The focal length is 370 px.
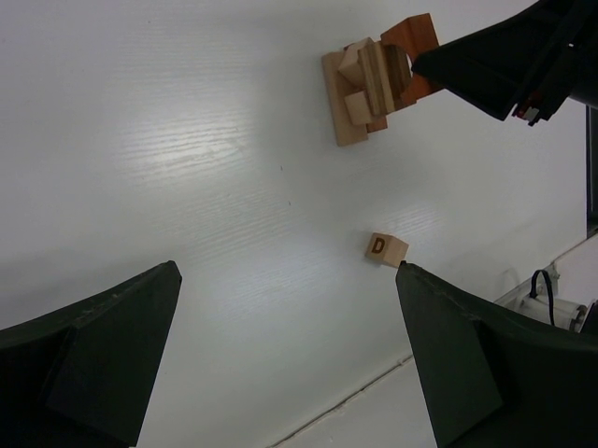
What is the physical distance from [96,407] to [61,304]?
0.215 m

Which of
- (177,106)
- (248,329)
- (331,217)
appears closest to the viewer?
(177,106)

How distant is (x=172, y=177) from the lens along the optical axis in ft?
0.971

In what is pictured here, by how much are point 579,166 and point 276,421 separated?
0.687 m

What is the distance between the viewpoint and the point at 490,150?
51.7 centimetres

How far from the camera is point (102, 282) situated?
276 mm

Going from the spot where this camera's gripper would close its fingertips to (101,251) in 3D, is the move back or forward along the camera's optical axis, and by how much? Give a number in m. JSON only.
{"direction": "forward", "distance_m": 0.125}

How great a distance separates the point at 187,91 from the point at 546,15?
0.252 metres

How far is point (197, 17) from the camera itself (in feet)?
0.961

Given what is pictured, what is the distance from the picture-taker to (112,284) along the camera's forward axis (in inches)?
11.03

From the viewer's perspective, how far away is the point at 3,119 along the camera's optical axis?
0.237 m

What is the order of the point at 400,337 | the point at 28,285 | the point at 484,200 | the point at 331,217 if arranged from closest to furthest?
1. the point at 28,285
2. the point at 331,217
3. the point at 400,337
4. the point at 484,200

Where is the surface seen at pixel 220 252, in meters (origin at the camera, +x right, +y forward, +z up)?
(-0.072, 0.324, -0.025)

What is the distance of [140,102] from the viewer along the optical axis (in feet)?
0.912

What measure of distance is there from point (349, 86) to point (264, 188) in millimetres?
132

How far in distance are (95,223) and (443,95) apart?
0.410 m

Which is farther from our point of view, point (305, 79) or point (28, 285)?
point (305, 79)

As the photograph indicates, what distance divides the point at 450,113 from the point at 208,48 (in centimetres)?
31.3

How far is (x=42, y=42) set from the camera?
24.3cm

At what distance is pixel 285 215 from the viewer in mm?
354

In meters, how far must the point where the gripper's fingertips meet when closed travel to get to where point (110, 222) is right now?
0.188

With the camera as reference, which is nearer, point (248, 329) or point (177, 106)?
point (177, 106)

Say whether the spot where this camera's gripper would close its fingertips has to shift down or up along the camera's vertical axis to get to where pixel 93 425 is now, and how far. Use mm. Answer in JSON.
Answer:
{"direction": "down", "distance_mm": 30}

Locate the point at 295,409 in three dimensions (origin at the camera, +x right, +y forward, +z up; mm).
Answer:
(-7, 383, -195)

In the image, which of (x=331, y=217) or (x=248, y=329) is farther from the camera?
(x=331, y=217)

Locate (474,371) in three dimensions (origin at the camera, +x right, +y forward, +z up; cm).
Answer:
(3.9, 8.2, -3.3)

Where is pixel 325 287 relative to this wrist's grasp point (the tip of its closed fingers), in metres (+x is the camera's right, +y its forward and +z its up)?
(0.031, 0.239, -0.049)
